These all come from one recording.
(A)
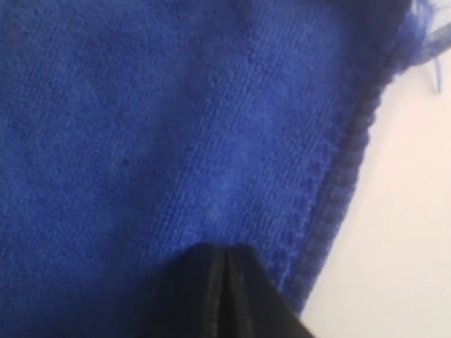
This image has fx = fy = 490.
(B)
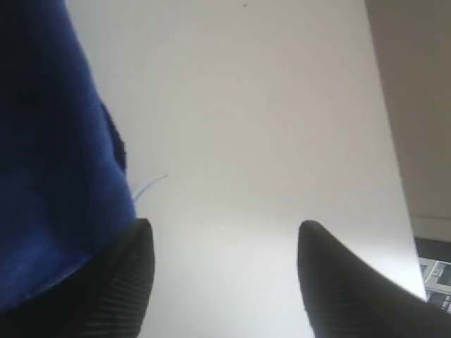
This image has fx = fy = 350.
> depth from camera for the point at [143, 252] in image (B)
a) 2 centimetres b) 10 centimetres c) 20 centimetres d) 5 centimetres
b
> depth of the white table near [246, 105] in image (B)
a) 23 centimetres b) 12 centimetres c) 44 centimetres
a
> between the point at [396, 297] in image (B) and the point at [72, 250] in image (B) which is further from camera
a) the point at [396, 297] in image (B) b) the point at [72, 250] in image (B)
b
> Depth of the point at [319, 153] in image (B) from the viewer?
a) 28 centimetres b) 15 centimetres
a
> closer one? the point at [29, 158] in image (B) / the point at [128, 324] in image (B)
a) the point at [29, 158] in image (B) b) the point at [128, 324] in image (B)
b
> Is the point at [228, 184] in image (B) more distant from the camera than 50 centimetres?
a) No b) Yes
a
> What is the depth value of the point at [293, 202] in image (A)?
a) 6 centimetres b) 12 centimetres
b
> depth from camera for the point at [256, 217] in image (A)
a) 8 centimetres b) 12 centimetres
b
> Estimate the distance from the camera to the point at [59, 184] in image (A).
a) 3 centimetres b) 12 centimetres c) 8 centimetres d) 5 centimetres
b
